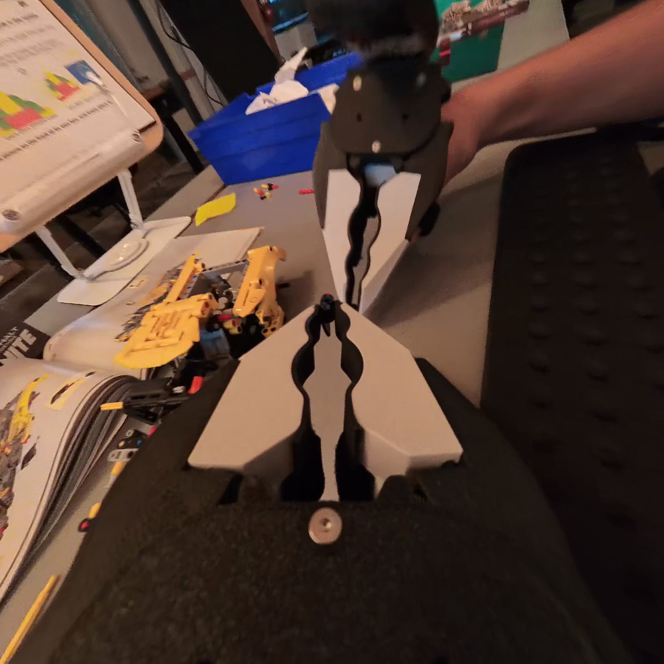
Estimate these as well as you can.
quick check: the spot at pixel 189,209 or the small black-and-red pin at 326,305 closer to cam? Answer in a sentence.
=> Comparing the spot at pixel 189,209 with the small black-and-red pin at 326,305, the nearer to the camera is the small black-and-red pin at 326,305.
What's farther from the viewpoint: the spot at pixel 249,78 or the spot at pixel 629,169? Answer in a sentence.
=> Checking the spot at pixel 249,78 against the spot at pixel 629,169, the farther from the camera turns out to be the spot at pixel 249,78.
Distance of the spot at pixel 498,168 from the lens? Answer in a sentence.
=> The camera sees the spot at pixel 498,168 at a depth of 31.7 cm.
